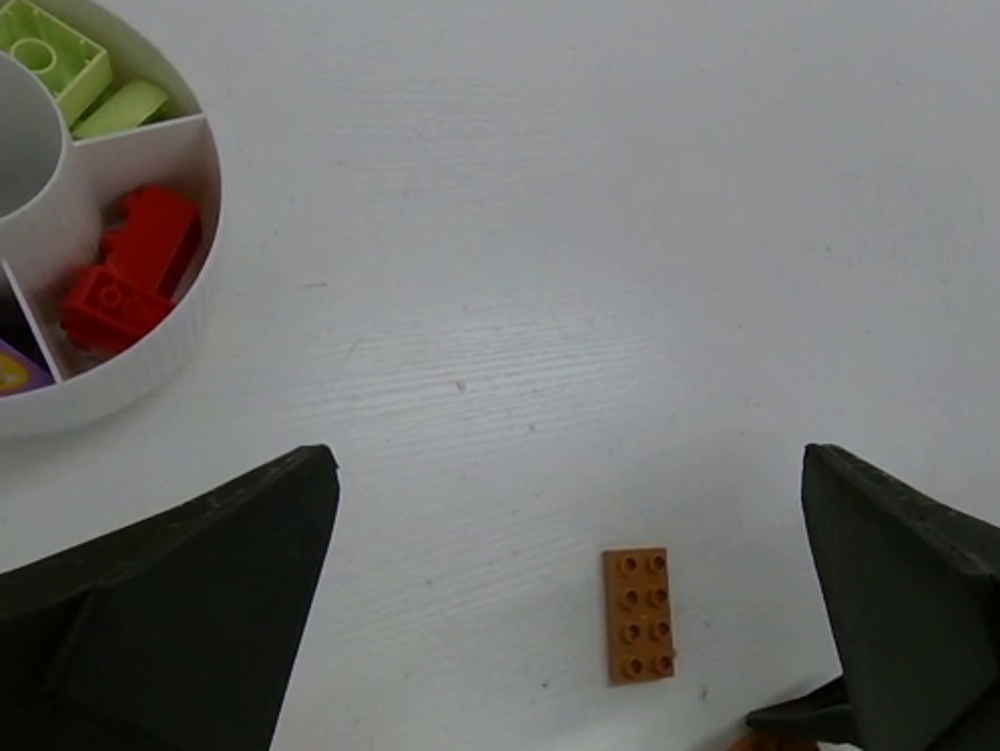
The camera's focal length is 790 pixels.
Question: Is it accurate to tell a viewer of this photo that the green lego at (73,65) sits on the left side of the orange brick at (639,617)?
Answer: Yes.

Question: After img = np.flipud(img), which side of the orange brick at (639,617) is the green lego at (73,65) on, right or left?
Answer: Left.

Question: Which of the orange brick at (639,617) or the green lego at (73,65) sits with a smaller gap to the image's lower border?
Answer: The orange brick.

